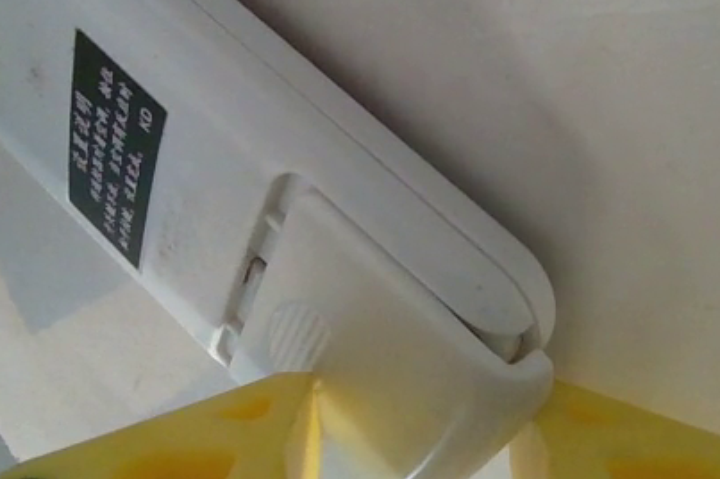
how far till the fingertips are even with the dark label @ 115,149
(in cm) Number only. 1.6
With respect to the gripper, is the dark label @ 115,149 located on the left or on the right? left
